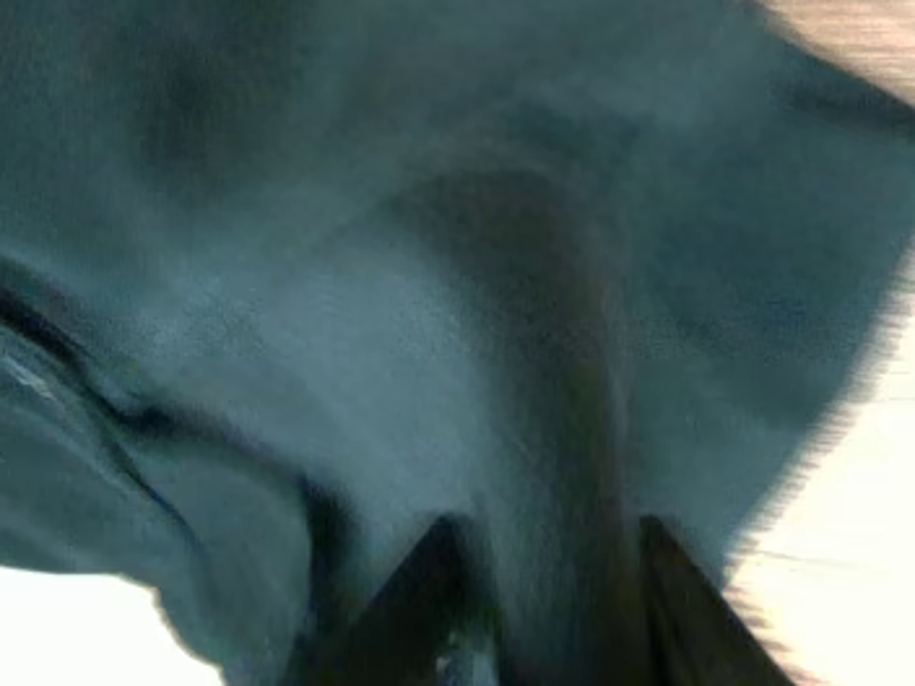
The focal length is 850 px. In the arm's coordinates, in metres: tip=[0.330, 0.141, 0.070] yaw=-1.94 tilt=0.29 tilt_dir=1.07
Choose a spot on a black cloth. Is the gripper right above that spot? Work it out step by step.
Black cloth: pixel (357, 219)
Spot straight below the gripper: (657, 292)
Error right in the image: about -0.061 m
Error up in the image: about 0.008 m
Image right, in the arm's axes = (cos(yaw), sin(yaw)) = (cos(-1.94), sin(-1.94)) = (-0.361, -0.933)
Image up, in the arm's axes = (-sin(yaw), cos(yaw)) = (0.933, -0.361)
Move = error right * image right + error up * image up = -0.061 * (-0.361, -0.933) + 0.008 * (0.933, -0.361) = (0.029, 0.054) m
Target = tip + move = (0.330, 0.141) + (0.029, 0.054) = (0.359, 0.195) m
Length of the move = sqrt(0.029^2 + 0.054^2) = 0.061 m
Lined up (within 0.02 m)? 0.061 >= 0.02, so no
